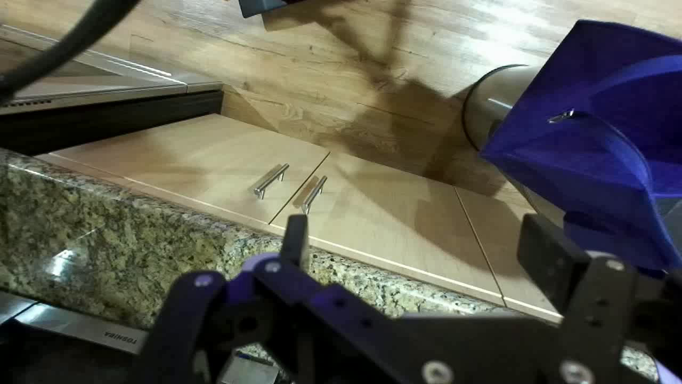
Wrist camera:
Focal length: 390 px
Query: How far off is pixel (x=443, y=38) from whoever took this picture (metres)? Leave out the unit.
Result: 1.130
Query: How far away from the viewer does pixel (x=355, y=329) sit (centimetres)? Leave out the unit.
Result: 8.3
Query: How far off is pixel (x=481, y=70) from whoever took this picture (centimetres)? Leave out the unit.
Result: 114.6
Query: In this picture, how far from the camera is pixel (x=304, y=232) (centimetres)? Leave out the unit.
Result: 13.7
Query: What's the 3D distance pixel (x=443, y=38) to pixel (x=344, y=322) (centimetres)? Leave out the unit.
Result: 118.3
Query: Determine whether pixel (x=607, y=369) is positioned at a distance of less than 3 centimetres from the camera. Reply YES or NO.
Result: NO
